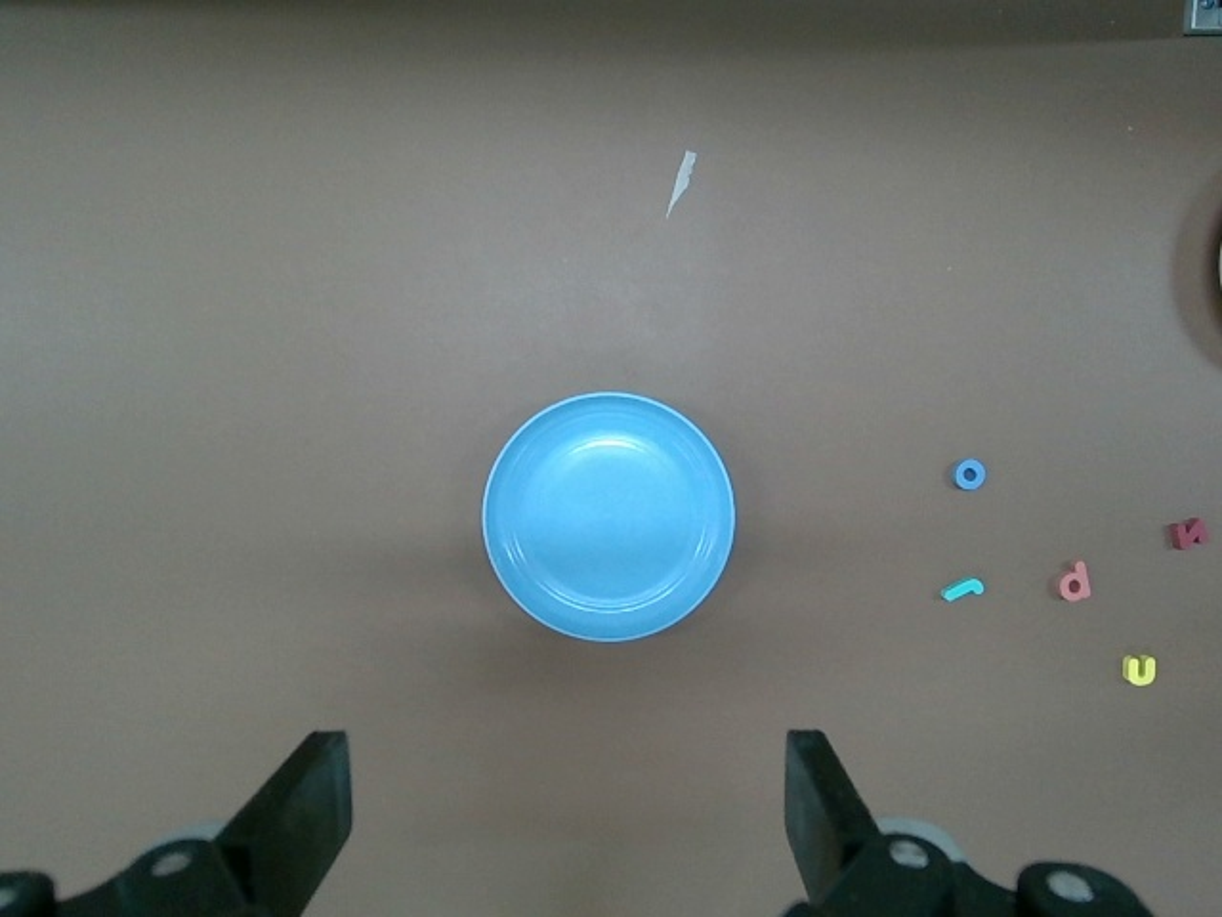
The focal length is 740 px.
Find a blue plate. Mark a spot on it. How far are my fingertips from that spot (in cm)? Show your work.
Where the fingertips would meet: pixel (570, 746), depth ≈ 16.4 cm
Blue plate: pixel (608, 497), depth ≈ 59.8 cm
Forward = object depth - fingertip depth = 59.8 - 16.4 = 43.4 cm
Right of the fingertips ≈ 0.3 cm
Down from the fingertips ≈ -3.7 cm
Total distance = √(forward² + right² + down²) = √(43.4² + 0.3² + (-3.7)²) = 43.6 cm
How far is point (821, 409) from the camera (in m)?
0.602
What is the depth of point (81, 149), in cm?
56.5
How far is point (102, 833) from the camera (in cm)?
61.9
